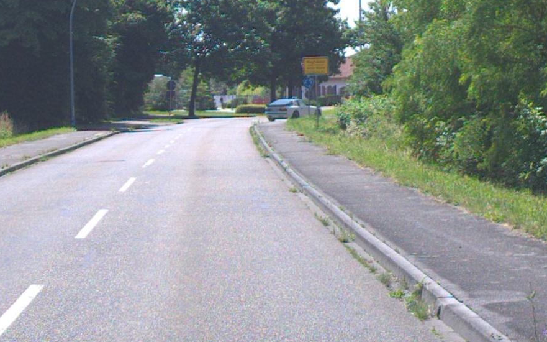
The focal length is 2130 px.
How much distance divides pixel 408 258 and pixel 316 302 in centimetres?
328

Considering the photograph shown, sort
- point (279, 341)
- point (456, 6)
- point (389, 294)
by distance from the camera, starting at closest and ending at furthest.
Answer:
1. point (279, 341)
2. point (389, 294)
3. point (456, 6)

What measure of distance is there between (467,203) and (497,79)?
9.85 m

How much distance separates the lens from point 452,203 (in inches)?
1090

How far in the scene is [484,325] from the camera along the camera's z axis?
1357cm

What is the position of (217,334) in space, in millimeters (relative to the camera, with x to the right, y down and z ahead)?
(-364, 1051, 13862)

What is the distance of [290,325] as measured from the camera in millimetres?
14302

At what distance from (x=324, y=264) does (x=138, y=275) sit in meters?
2.08

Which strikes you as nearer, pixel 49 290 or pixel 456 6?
pixel 49 290

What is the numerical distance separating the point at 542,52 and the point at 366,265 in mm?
18107

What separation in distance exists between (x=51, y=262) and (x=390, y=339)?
678 centimetres

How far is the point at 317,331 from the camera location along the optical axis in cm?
1411

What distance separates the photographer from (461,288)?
16117 mm

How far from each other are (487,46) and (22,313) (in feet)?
72.8

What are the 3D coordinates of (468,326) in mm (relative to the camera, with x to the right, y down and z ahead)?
(1325, 1044, 14515)

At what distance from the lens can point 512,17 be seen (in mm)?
35803

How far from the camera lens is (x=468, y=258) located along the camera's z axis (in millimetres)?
18634

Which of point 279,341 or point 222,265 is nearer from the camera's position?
point 279,341

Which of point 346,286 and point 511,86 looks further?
point 511,86

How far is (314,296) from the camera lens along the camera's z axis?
16578 mm

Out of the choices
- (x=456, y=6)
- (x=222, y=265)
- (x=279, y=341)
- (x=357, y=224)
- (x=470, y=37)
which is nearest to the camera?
(x=279, y=341)

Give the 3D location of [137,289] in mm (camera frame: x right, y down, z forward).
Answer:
(-1090, 943, 17070)

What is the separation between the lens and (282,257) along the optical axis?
2061 cm
